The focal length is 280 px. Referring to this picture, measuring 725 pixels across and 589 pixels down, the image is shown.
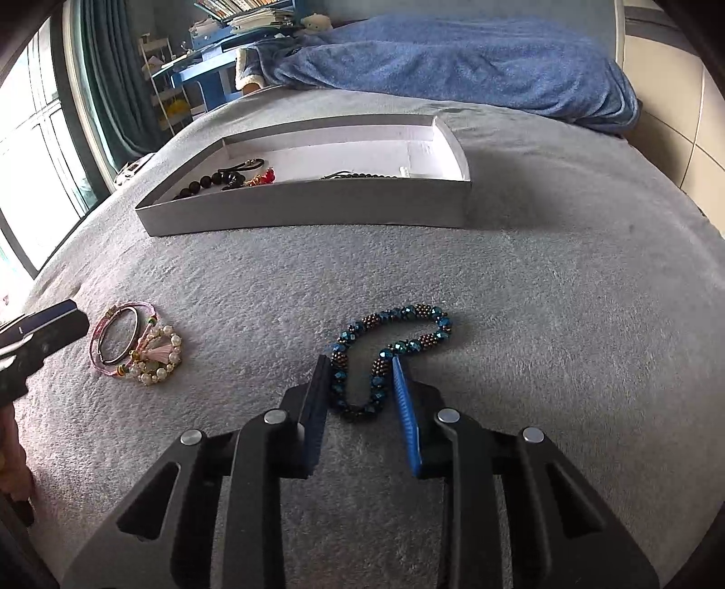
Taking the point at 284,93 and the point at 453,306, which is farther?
the point at 284,93

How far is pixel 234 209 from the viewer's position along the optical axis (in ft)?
0.621

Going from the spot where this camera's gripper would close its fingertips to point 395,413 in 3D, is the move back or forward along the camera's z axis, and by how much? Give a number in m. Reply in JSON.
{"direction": "back", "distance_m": 0.022}

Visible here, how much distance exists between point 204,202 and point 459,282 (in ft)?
0.627

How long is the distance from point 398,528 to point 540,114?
0.922m

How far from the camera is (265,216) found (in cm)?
19.3

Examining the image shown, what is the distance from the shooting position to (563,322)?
0.411ft

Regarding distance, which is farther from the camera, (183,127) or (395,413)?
(183,127)

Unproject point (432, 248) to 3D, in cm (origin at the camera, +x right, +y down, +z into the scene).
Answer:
(4.7, -3.2, 17.2)

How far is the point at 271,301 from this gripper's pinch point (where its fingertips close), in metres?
0.066

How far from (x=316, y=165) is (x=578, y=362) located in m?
0.287

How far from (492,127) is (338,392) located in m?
0.484

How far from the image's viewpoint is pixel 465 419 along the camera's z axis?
7.5cm

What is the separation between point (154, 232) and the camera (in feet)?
0.702

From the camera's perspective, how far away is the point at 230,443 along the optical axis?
6.6 centimetres

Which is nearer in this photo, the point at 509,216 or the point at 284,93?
the point at 509,216

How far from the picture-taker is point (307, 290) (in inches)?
6.14

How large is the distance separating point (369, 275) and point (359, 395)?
72mm

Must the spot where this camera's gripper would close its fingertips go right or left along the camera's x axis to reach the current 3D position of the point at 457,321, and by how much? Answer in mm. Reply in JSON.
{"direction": "right", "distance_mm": 48}

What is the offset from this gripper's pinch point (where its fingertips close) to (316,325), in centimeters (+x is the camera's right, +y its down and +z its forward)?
(-2.2, -2.2, 1.0)

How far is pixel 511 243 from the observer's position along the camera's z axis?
0.560 feet

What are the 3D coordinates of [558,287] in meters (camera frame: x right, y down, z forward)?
(0.125, -0.006, 0.142)

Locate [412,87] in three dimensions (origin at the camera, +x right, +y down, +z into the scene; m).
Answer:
(0.159, -0.632, 0.655)

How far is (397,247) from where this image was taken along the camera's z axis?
174mm

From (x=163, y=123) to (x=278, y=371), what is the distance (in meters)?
2.282

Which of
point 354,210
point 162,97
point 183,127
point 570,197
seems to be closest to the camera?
point 354,210

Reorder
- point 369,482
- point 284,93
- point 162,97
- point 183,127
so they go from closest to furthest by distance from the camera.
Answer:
point 369,482 → point 284,93 → point 162,97 → point 183,127
